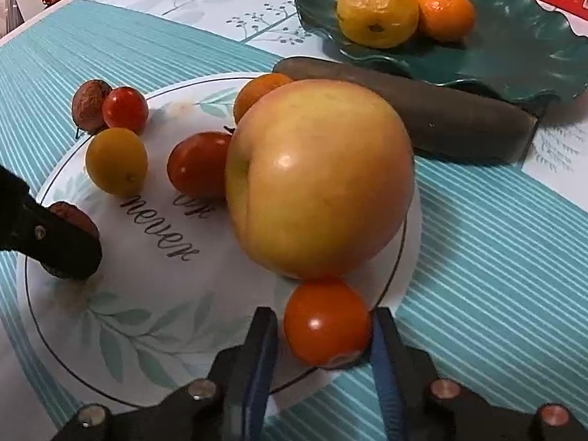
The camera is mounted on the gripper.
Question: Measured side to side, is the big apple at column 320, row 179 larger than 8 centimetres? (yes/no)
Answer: No

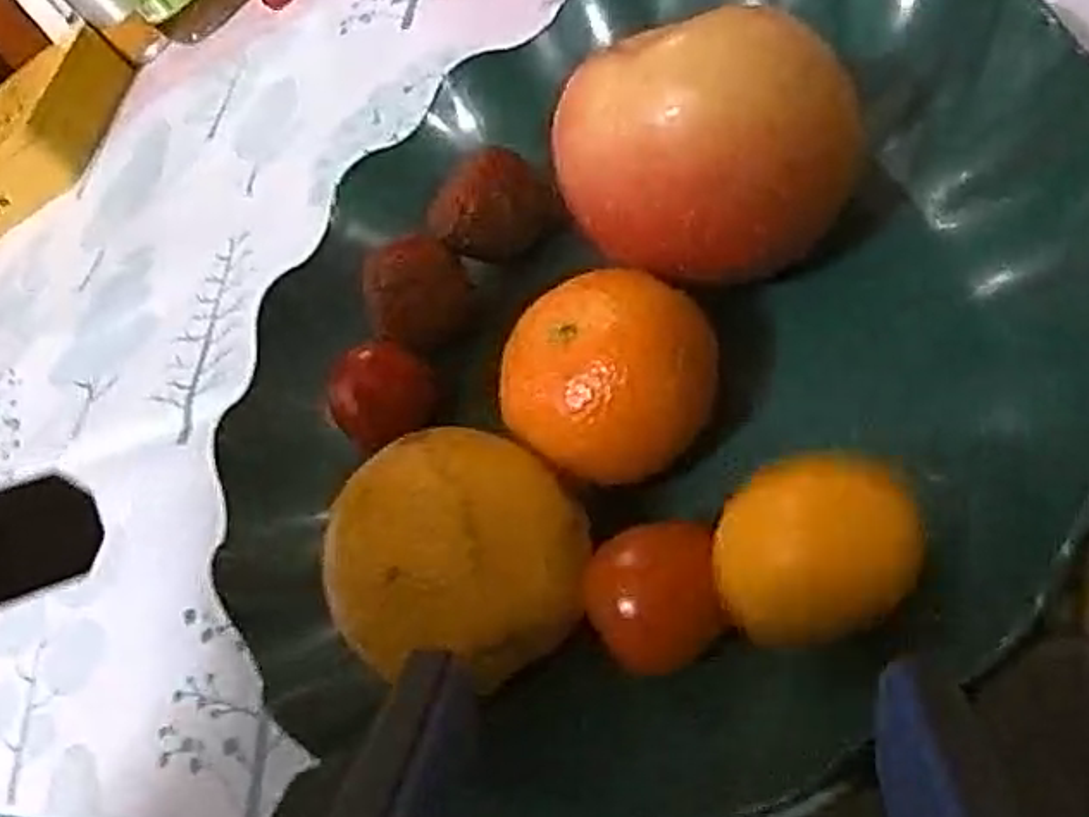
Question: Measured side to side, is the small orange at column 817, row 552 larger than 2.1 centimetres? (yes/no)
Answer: Yes

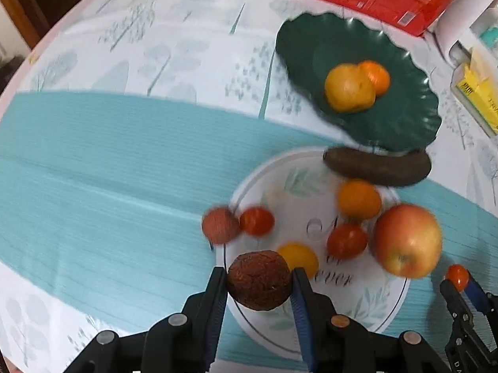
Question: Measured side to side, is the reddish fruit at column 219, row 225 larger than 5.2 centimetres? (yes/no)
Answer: No

